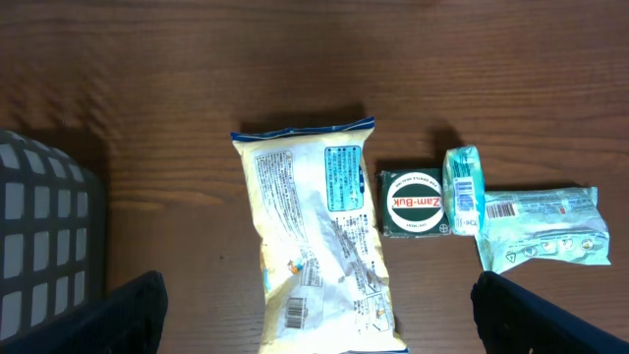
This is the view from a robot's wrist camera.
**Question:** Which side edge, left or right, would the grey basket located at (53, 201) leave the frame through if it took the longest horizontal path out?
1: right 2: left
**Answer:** 1

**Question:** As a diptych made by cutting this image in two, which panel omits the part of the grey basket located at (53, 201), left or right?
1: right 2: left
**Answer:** 1

